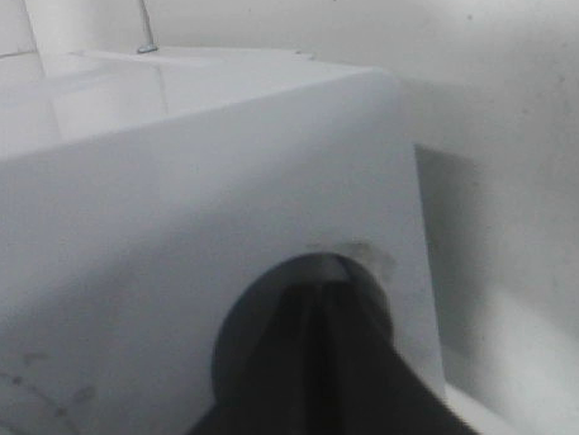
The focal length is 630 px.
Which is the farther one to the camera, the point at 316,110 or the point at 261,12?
the point at 261,12

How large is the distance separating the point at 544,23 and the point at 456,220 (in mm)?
48

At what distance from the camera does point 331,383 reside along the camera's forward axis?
3.64 inches

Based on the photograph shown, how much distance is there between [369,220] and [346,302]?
1.5 cm

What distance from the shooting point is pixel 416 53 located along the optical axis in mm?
135

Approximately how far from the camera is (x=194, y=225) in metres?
0.096

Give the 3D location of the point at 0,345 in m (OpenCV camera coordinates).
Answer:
(-0.039, 0.017, 0.088)

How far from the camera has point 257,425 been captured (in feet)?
0.242

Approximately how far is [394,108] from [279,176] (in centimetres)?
2.5

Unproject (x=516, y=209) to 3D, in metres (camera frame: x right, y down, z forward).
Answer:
(0.043, -0.001, 0.120)

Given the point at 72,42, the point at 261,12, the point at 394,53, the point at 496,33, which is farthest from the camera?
the point at 72,42

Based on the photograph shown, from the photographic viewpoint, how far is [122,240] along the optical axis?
0.302ft

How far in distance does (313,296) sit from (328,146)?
2.5cm

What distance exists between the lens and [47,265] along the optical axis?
89 mm

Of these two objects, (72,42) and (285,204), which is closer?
(285,204)

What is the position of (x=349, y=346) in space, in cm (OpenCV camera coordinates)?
(0.9, 1.9, 9.4)

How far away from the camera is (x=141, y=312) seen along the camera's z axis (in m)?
0.095

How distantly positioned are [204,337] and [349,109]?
4.4cm

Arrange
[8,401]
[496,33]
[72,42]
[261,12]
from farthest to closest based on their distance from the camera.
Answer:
[72,42] > [261,12] > [496,33] > [8,401]

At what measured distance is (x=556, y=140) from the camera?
0.106 m

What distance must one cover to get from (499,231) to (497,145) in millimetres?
18

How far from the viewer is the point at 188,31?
276mm

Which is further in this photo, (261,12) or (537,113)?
(261,12)
